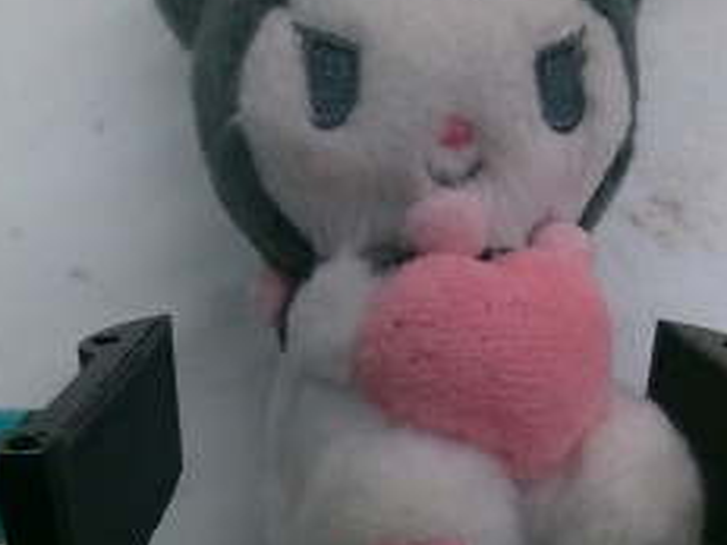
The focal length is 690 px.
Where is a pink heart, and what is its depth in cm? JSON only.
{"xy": [483, 348], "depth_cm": 6.9}
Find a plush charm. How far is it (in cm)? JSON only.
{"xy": [413, 74], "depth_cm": 7.9}
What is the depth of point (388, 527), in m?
0.066
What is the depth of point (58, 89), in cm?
14.2
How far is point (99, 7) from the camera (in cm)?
14.5
